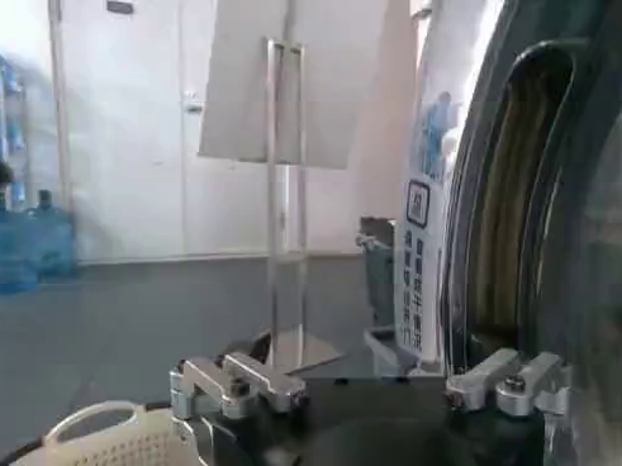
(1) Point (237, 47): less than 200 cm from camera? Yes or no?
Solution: yes
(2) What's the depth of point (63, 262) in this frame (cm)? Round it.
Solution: 271 cm
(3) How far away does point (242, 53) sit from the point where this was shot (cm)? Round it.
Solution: 123 cm
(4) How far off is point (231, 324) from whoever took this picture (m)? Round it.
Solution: 1.78 m
